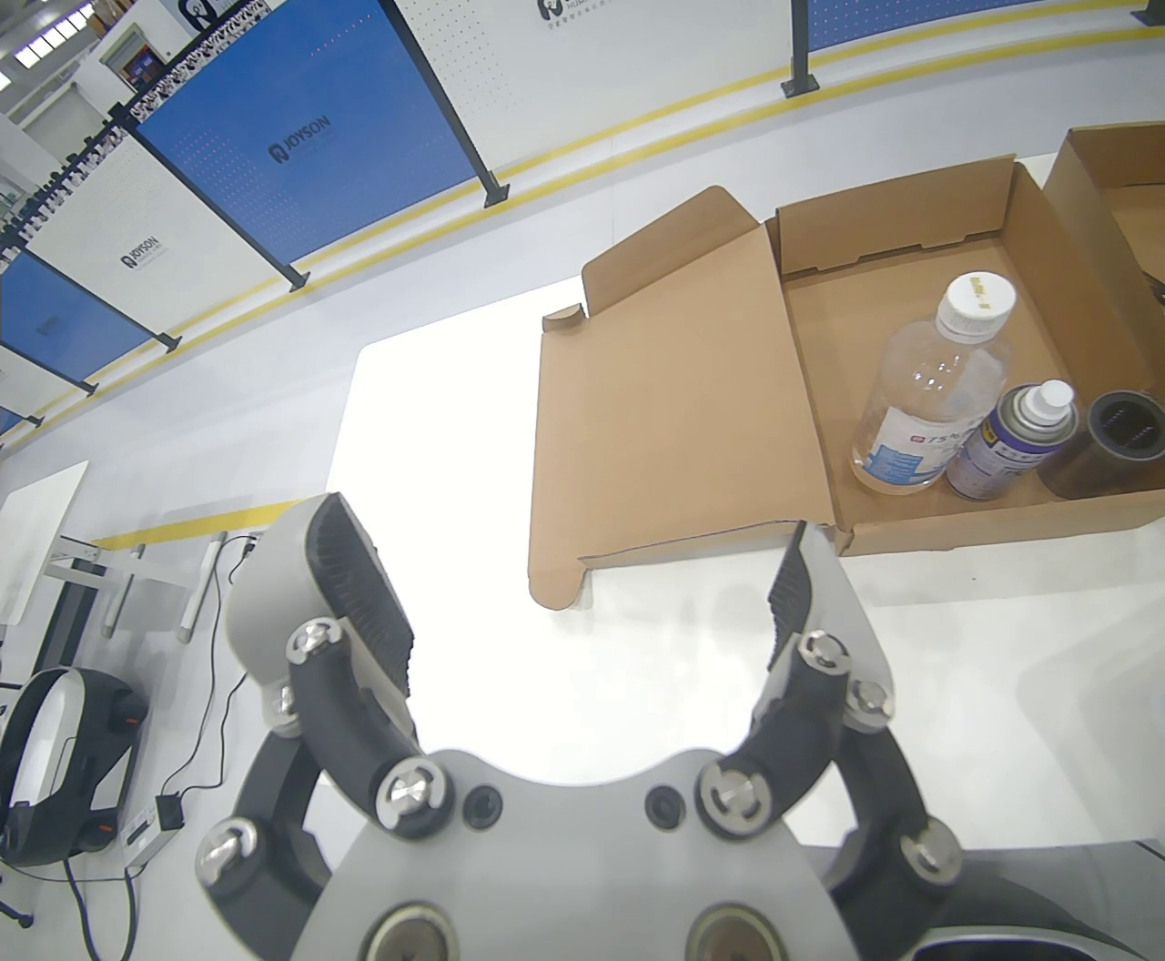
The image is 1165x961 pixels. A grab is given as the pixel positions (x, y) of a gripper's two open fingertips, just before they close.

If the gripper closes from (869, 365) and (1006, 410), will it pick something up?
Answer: No

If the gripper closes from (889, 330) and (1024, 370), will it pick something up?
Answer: Yes

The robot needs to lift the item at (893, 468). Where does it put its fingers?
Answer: [[896, 302], [1014, 387]]

